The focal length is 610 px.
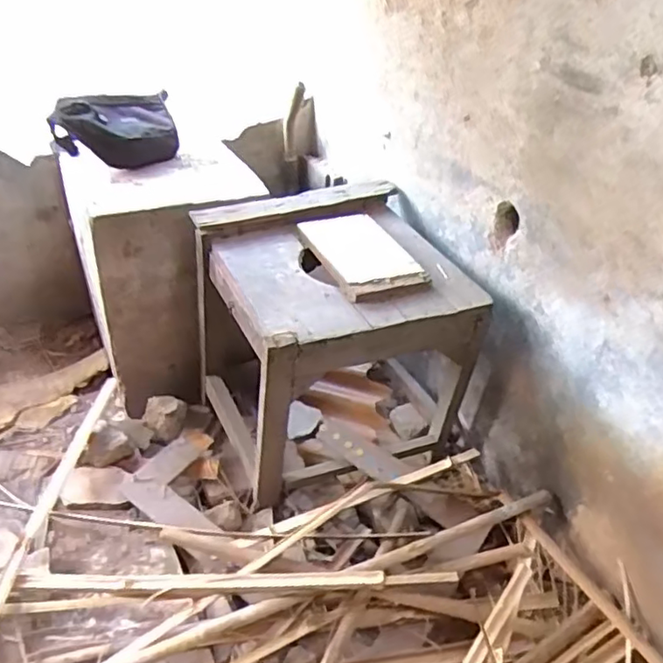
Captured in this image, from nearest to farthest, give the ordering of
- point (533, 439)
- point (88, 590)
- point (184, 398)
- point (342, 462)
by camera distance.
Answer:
point (88, 590) → point (533, 439) → point (342, 462) → point (184, 398)

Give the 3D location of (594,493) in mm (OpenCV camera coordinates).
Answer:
(449, 277, 1047)

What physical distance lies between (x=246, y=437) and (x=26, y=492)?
453 millimetres

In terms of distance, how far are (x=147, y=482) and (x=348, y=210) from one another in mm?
672

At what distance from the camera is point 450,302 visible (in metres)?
1.061

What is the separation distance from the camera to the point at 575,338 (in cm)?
100.9

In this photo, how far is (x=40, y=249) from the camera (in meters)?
1.485

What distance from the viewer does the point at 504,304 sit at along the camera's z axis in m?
1.129

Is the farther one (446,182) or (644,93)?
(446,182)

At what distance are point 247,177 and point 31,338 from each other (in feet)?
2.327

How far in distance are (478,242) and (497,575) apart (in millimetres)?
609

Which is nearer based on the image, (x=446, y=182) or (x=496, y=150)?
(x=496, y=150)

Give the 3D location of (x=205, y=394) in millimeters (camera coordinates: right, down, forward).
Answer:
(-295, 149, 1442)

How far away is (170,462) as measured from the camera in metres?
1.195

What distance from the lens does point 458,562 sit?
1.065 m

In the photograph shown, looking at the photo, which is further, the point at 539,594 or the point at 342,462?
the point at 342,462

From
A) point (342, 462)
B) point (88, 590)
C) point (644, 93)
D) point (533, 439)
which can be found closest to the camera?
point (644, 93)

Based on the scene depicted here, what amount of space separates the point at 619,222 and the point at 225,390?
895 mm

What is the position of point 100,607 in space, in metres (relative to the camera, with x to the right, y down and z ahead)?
(-0.375, 0.447, 0.994)

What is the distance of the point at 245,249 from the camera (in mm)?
1162

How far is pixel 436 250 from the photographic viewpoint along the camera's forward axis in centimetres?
122.2

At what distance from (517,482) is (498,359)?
0.238 m

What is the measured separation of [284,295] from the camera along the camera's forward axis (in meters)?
1.058
